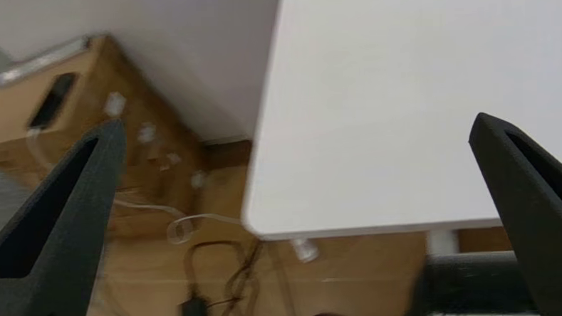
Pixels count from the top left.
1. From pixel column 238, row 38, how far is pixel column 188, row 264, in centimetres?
The actual distance between pixel column 238, row 38 and pixel column 188, row 264 is close to 77.3 centimetres.
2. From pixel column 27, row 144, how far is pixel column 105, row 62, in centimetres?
The actual distance between pixel column 27, row 144 and pixel column 105, row 62 is close to 27.9 centimetres.
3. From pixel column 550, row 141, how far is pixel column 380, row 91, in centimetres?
The actual distance between pixel column 550, row 141 and pixel column 380, row 91 is close to 17.9 centimetres.
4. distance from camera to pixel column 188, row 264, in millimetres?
The distance from the camera to pixel column 188, row 264 is 1483 millimetres.
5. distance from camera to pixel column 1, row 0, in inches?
The depth of pixel column 1, row 0 is 44.8 inches.
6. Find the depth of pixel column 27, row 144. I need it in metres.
Measured from the camera, pixel column 27, row 144 is 1.105 metres away.
